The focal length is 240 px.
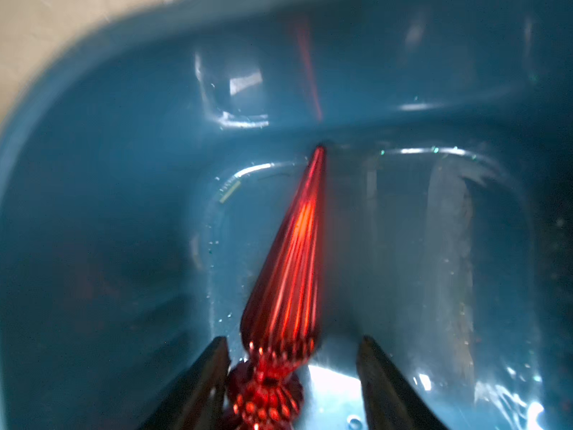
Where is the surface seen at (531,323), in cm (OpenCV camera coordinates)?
(8.7, 3.6, 8.3)

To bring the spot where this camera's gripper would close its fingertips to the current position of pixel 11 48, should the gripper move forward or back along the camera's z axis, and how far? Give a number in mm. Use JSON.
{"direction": "forward", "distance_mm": 36}

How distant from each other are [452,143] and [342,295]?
0.065 meters

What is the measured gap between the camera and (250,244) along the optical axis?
0.104 meters

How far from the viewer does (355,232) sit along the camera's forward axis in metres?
0.094

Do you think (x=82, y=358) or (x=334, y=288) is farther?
(x=334, y=288)

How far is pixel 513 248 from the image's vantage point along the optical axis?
0.083 m

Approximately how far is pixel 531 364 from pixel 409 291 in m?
0.047

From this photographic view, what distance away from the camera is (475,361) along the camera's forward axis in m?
0.089

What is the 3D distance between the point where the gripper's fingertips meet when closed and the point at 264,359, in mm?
21

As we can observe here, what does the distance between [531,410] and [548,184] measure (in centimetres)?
7.7

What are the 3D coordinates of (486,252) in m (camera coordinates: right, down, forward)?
(0.072, 0.013, 0.085)

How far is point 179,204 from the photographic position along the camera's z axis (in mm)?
94

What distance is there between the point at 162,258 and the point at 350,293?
7.5 cm

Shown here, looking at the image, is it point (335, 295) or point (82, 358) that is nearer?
point (82, 358)

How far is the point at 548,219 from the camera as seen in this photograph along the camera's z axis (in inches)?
3.05

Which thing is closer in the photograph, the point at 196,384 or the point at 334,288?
the point at 196,384

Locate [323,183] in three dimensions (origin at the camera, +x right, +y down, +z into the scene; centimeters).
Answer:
(1.4, -1.1, 9.1)

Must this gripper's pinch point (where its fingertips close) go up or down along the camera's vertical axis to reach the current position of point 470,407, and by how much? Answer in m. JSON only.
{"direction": "down", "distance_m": 0.018}

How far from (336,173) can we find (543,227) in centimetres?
7.1

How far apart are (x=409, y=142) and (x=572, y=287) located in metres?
0.067

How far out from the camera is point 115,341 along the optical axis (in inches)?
3.13

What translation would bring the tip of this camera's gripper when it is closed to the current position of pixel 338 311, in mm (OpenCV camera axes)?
(19, -14, 2)

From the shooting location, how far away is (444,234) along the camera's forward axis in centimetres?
8.7

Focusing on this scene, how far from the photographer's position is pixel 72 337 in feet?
0.224
